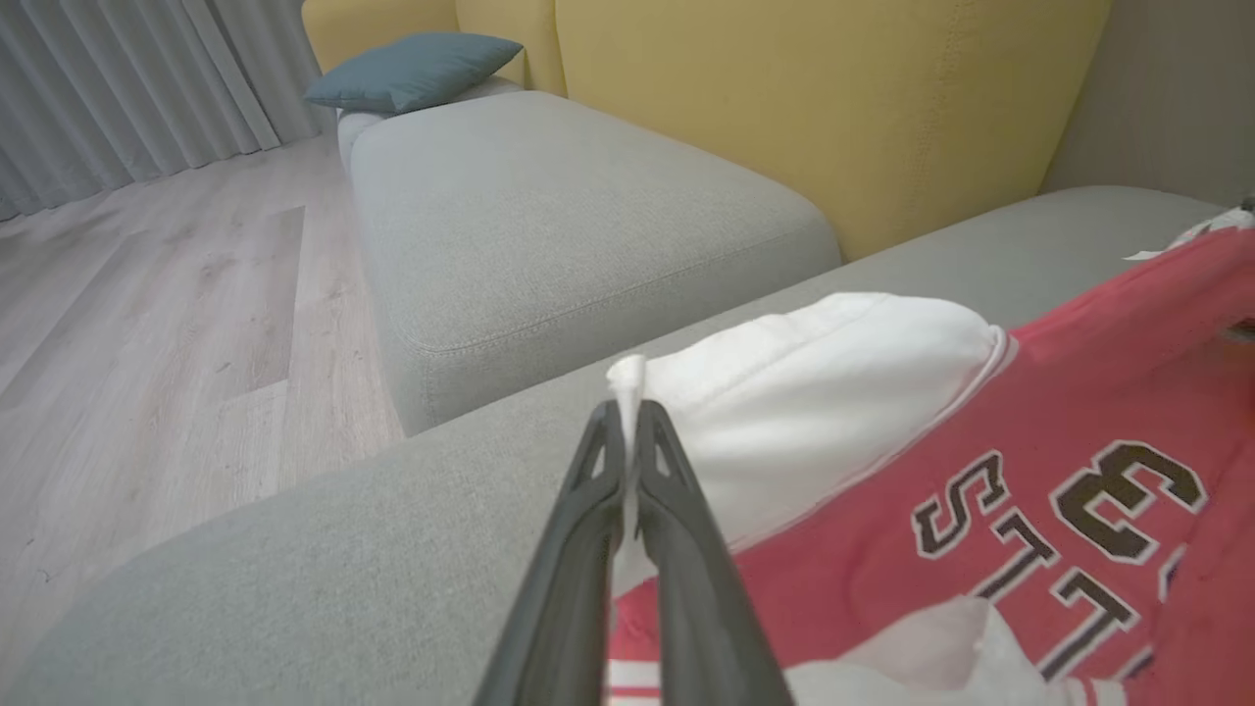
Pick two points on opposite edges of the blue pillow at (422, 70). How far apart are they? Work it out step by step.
Physical span ≈ 65.6 cm
Endpoints: (306, 99), (521, 46)
Span in pixels = √((521 − 306)² + (99 − 46)²) = 221 px
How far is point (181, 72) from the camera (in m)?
2.402
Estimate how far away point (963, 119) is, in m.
0.512
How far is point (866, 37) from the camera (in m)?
0.523
